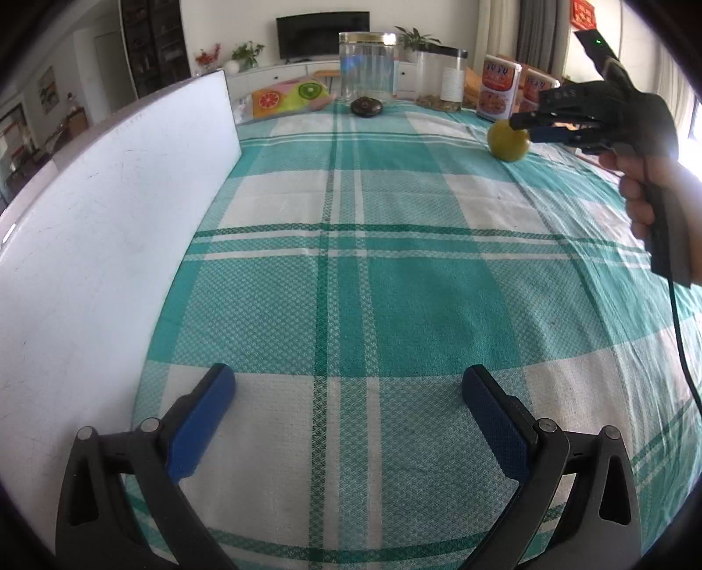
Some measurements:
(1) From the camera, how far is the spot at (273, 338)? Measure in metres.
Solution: 0.123
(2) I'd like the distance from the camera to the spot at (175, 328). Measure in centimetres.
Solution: 12.6
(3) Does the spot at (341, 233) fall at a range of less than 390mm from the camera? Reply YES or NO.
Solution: YES.
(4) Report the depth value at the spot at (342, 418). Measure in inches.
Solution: 4.0
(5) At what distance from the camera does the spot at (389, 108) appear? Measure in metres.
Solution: 0.337
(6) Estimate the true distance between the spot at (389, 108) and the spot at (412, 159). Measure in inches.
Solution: 7.3
